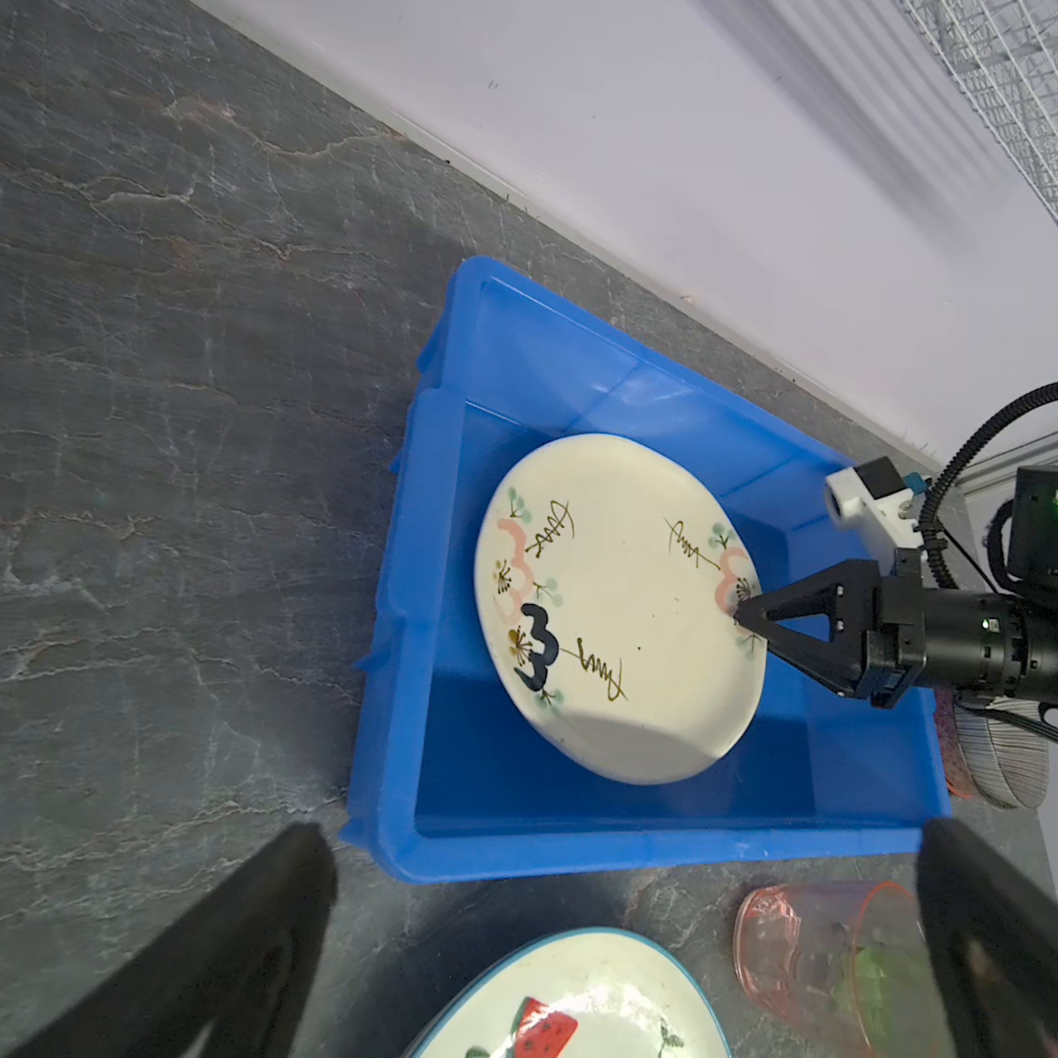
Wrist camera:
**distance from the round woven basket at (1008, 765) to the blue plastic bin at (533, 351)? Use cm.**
43.4

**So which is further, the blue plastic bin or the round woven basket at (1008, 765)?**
round woven basket

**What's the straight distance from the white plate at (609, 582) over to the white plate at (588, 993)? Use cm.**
19.4

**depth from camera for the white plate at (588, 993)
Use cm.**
28.2

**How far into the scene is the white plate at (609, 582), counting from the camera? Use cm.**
36.8

